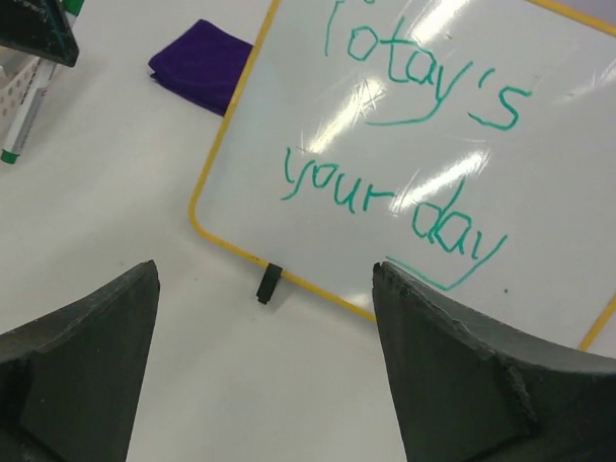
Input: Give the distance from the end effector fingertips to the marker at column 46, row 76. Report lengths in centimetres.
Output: 19.7
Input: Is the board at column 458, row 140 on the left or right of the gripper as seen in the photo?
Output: right
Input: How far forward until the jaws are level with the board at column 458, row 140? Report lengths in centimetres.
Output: 18.1
